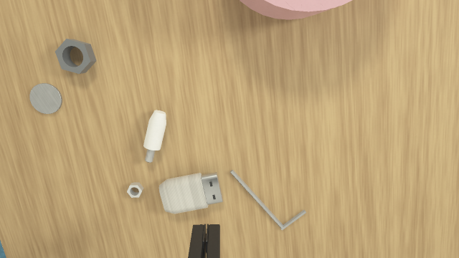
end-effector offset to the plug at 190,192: 0.5 inches left; 0.1 inches up; 1.9 inches forward
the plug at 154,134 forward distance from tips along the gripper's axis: 2.0 inches
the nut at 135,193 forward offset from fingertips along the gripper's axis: 2.3 inches
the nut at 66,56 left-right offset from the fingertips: 3.6 inches left
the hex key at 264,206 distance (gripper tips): 2.8 inches
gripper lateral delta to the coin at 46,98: 4.3 inches left
